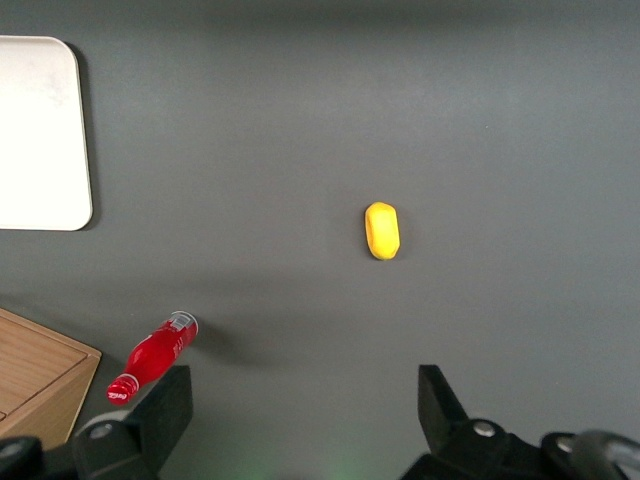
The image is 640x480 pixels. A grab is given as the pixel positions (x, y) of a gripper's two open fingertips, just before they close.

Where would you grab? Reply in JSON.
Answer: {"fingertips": [[358, 231], [403, 228]]}

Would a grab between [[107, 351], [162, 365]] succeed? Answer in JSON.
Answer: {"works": false, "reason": "misses"}

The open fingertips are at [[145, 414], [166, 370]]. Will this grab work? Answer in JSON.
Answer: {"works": false, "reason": "misses"}

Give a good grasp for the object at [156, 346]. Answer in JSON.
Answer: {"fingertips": [[103, 374], [156, 379]]}

